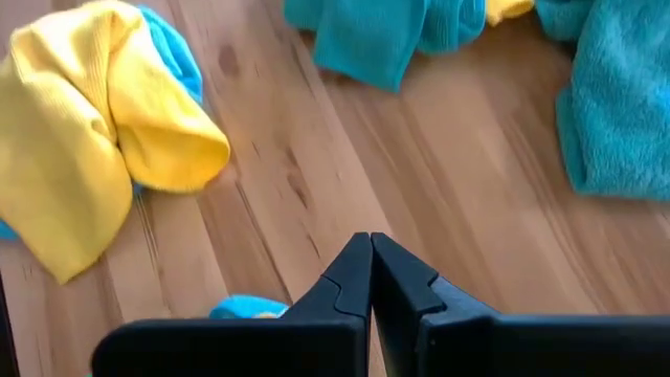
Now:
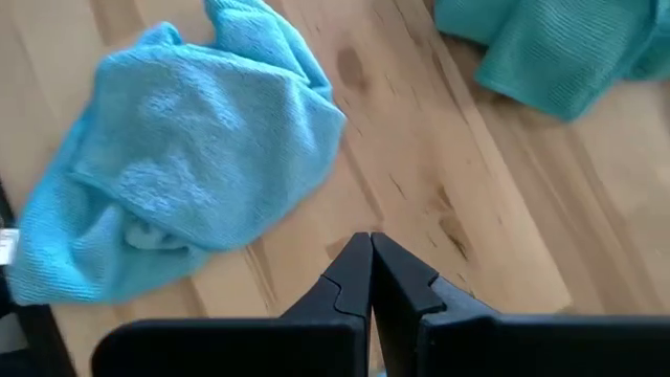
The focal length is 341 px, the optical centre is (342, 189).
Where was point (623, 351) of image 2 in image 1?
on the gripper
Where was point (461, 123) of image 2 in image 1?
[309, 97]
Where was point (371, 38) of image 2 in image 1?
[245, 37]
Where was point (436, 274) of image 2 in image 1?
on the gripper
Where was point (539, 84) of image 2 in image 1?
[359, 59]
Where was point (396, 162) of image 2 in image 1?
[256, 130]
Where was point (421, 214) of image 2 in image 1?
[272, 171]
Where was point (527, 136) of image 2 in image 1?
[363, 105]
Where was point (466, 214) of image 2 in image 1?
[309, 170]
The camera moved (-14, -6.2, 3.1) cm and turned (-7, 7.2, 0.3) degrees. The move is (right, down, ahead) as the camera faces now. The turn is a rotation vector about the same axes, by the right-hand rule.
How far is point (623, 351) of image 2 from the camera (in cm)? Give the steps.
Match in image 1: it moves with the camera, so can't triangulate
Depth by eye ≈ 3.5 cm
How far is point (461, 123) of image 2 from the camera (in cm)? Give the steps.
Match in image 1: (309, 97)
Lens distortion: small
Without the rotation = (309, 97) rotated by (7, -7.2, -0.3) degrees = (262, 48)
Shift in x = 262 - 461 = -199 px
Pixels from centre = 262 - 342 = -80 px
Depth = (focal length × move right - pixels from centre × move ahead) / shift = (341 × (-14) - (-80) × 3.1) / (-199) = (-4774 - (-248)) / (-199) = -4526 / (-199) = 22.7 cm
